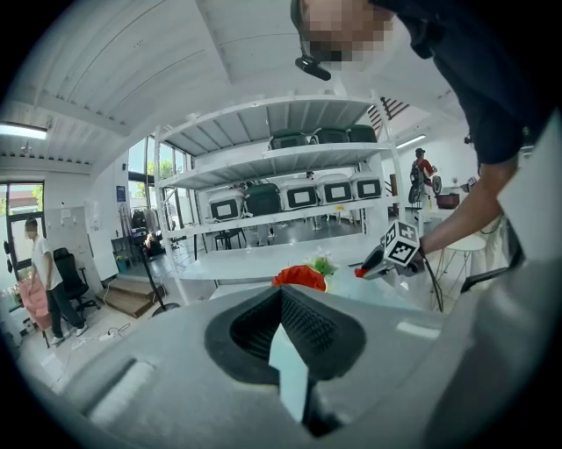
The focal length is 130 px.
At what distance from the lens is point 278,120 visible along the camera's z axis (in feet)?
3.36

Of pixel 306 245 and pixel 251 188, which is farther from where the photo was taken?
pixel 306 245

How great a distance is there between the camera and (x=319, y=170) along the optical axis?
134.9cm

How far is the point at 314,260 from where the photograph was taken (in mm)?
558

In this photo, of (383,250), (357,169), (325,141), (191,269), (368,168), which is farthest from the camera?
(357,169)

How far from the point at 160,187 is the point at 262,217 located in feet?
2.90

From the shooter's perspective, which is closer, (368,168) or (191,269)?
(191,269)

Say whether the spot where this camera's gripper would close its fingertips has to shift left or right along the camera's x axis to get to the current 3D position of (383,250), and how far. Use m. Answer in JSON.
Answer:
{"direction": "right", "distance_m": 0.304}

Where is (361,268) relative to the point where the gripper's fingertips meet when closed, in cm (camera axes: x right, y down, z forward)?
(26.4, 10.4, 26.7)

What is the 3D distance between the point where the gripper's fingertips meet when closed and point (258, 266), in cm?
95.3

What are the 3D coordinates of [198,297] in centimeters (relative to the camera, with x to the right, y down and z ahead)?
(-113.3, 109.9, 155.5)

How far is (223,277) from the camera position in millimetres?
914

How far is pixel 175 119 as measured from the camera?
1.34m

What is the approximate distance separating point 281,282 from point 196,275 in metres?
0.89

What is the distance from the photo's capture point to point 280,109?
86.2cm

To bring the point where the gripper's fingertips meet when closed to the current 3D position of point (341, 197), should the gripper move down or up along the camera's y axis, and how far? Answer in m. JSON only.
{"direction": "up", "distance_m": 0.239}

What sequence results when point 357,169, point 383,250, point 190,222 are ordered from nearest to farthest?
point 383,250 → point 357,169 → point 190,222

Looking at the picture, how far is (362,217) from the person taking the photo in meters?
1.42

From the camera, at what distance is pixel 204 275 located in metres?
0.93

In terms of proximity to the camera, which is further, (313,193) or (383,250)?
(313,193)

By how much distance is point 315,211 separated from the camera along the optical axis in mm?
844

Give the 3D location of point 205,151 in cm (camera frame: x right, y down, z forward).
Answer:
(-83.1, -80.0, 129.8)

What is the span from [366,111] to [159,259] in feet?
16.91

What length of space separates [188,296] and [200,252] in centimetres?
227.4

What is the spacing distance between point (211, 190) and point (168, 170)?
4.85 meters

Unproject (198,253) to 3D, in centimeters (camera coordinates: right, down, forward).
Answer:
(-197.4, 79.2, 290.1)

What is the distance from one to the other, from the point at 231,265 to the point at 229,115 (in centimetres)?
122.1
